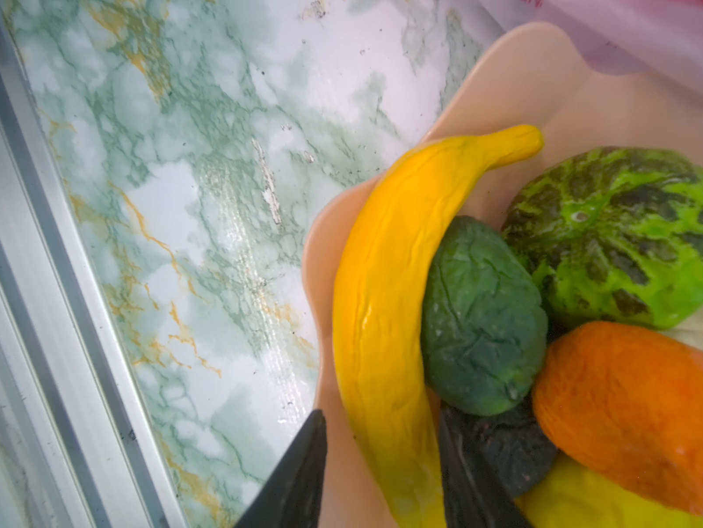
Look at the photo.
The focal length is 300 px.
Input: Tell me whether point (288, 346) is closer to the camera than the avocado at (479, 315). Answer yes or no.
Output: No.
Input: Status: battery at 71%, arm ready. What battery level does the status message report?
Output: 71%
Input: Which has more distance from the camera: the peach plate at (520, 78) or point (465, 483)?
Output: The peach plate at (520, 78).
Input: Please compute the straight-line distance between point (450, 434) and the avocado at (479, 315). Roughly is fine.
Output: 4 centimeters.
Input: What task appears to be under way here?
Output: The gripper seems to be picking from or placing into a dish of produce.
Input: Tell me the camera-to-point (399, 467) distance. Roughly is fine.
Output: 9 centimeters.
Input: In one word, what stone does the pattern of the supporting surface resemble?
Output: Marble
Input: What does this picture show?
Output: Dark gripper fingers reach over a peach-coloured dish of colourful fake-looking fruits and vegetables on a marble-patterned surface.
